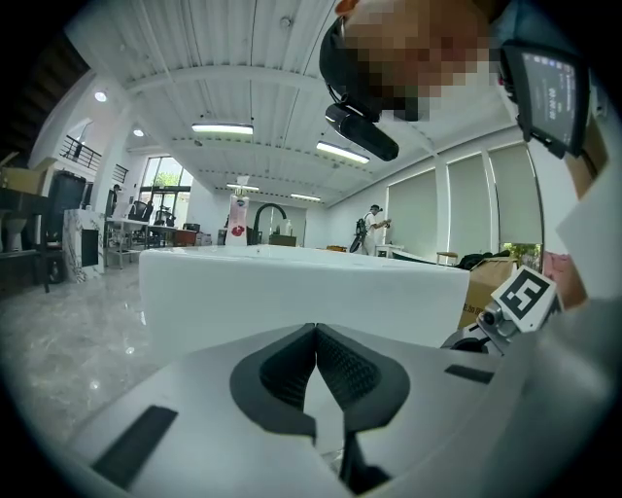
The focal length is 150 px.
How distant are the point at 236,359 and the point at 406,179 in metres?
4.203

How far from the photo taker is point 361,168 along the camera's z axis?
3638mm

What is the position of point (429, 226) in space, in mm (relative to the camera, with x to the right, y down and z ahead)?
(2414, -497, 2579)

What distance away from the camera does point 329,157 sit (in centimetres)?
326.4

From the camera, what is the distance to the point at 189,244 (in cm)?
381.3

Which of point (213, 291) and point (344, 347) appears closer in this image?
point (344, 347)

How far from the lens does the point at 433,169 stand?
2.346 meters

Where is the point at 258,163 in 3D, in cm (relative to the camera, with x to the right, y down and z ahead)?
(-158.8, -247.7, 371.8)

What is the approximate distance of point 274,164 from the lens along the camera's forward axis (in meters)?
3.769

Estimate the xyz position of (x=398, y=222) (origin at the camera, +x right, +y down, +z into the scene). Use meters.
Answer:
(2.147, -0.696, 3.346)

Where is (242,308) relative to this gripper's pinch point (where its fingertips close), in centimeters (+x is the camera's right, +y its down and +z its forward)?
(-8.3, 0.9, 3.1)

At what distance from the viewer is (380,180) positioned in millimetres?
3826

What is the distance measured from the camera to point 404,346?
8.3cm

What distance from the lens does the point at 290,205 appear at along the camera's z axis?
17.463ft

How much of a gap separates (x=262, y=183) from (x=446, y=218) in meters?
5.254

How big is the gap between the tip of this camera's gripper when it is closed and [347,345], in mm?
34

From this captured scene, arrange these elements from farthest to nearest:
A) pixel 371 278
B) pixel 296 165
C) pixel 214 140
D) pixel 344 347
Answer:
pixel 296 165
pixel 214 140
pixel 371 278
pixel 344 347

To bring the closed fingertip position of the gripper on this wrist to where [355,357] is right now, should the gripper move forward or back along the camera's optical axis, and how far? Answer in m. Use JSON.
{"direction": "back", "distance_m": 0.035}

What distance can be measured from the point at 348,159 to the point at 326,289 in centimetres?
393.2

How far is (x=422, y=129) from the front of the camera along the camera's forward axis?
5.926 ft

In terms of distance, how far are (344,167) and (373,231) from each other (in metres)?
1.827

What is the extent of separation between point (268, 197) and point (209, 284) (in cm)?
552.1

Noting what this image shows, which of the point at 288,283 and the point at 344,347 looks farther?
the point at 288,283

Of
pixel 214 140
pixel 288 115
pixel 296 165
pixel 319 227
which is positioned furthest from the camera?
pixel 319 227

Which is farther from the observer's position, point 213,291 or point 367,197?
point 367,197

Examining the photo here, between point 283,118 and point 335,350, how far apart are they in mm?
3205

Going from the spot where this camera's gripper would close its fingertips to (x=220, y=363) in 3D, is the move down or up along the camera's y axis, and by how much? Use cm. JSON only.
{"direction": "down", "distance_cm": 2.7}
